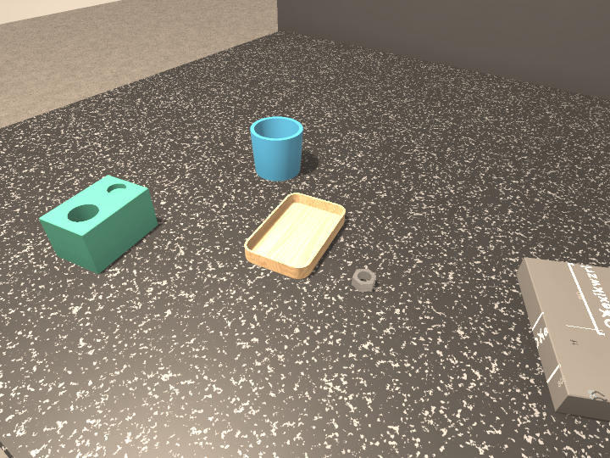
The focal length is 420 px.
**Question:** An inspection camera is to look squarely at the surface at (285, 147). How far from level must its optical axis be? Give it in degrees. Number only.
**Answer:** 2

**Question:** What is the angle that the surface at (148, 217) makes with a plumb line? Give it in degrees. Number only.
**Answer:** 0

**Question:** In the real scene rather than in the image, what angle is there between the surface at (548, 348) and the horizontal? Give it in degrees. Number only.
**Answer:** 89

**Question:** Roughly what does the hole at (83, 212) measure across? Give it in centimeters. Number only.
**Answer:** 2.7

